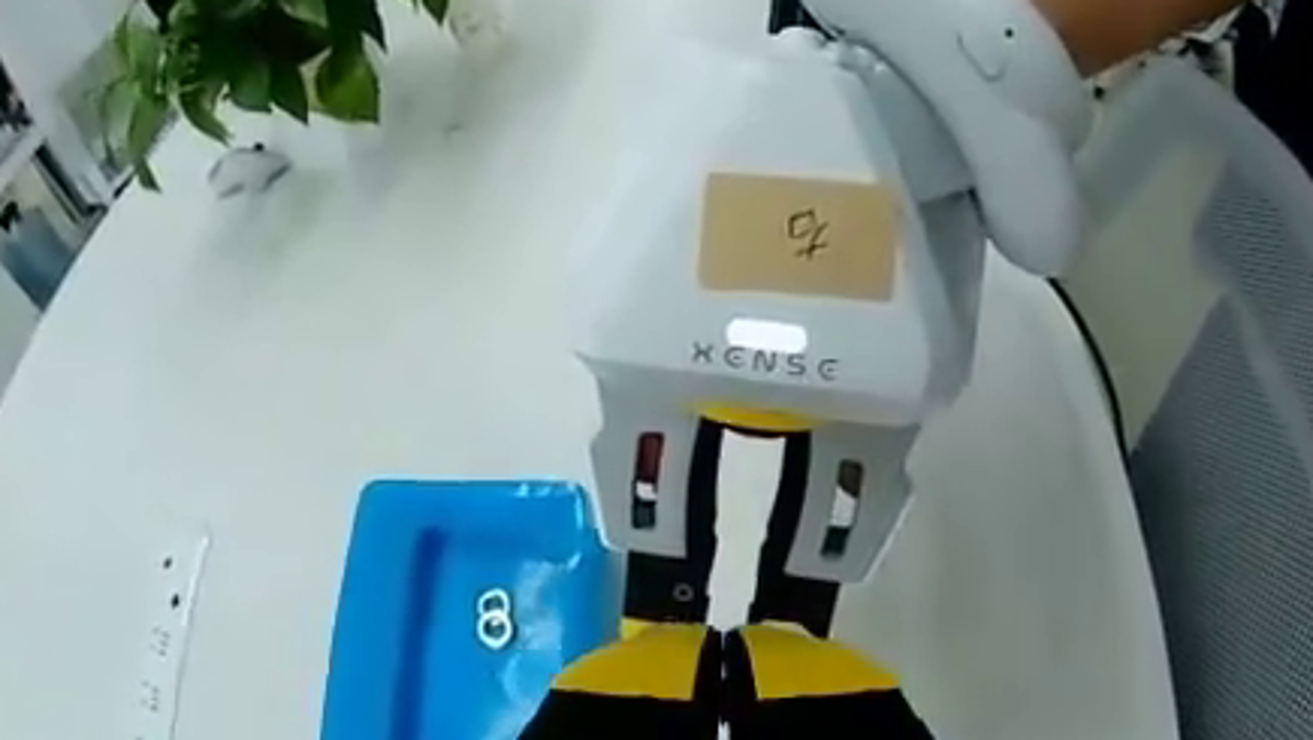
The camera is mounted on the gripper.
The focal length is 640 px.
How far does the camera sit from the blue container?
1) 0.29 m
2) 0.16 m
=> 1
